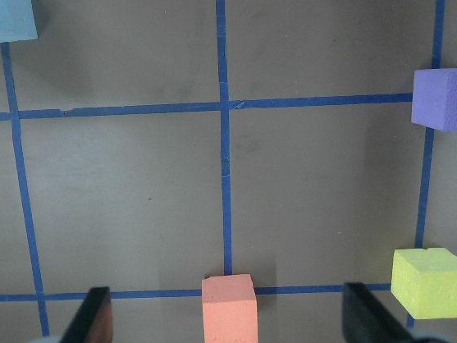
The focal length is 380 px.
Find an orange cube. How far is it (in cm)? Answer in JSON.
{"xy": [228, 295], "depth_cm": 44.2}
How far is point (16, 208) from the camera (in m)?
0.474
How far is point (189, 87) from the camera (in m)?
0.437
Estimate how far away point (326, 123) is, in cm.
44.3
